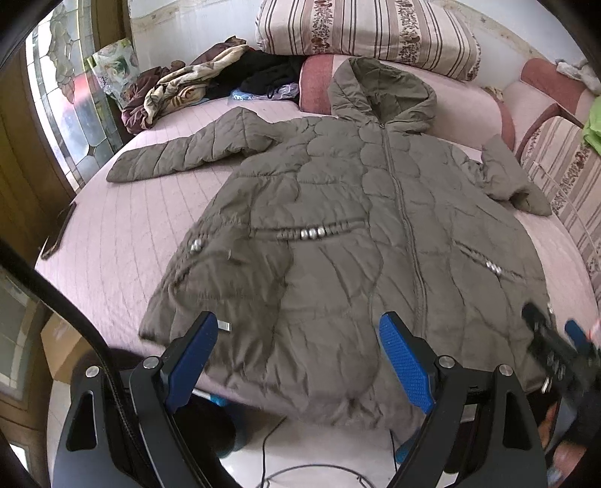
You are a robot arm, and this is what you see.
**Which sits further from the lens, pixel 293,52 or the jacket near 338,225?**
pixel 293,52

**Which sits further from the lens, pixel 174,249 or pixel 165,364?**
pixel 174,249

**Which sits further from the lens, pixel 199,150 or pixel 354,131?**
pixel 354,131

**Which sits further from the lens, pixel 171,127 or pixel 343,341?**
pixel 171,127

